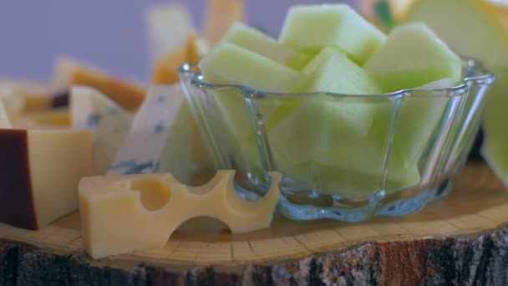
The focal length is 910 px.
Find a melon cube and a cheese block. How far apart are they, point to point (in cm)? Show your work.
Melon cube: at (322, 109), depth ≈ 34.1 cm
Cheese block: at (161, 210), depth ≈ 34.4 cm
Offset in the image plane ≈ 7.1 cm
Depth offset = 34.4 − 34.1 = 0.3 cm
Total distance = √(offset in the image plane² + depth offset²) = √(7.1² + 0.3²) = 7.1 cm
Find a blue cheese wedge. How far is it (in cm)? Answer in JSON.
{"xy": [161, 138], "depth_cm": 41.4}
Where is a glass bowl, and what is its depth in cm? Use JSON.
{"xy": [340, 142], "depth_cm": 34.8}
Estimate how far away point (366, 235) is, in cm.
34.7
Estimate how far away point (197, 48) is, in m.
0.482
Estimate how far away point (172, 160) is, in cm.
41.8
